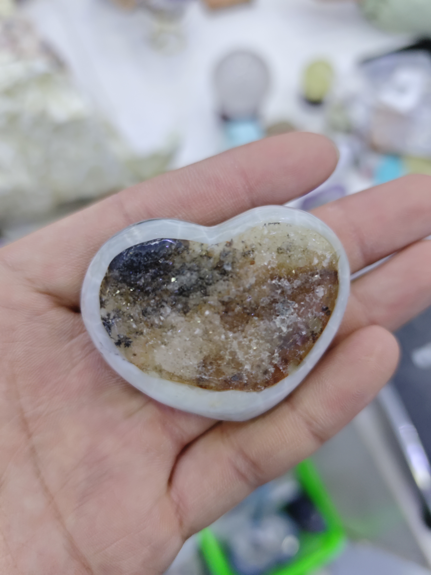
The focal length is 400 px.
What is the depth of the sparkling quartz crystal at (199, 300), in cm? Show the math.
Edge pixels: (82, 308), (345, 308)
Real span ≈ 6.4 cm
Apparent span = 345 - 82 = 263 px
Distance = focal length × real span / apparent span = 400 × 6.4 / 263 = 9.7 cm
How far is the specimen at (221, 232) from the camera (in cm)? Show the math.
Edge pixels: (81, 303), (347, 303)
Real span ≈ 6.4 cm
Apparent span = 347 - 81 = 266 px
Distance = focal length × real span / apparent span = 400 × 6.4 / 266 = 9.6 cm
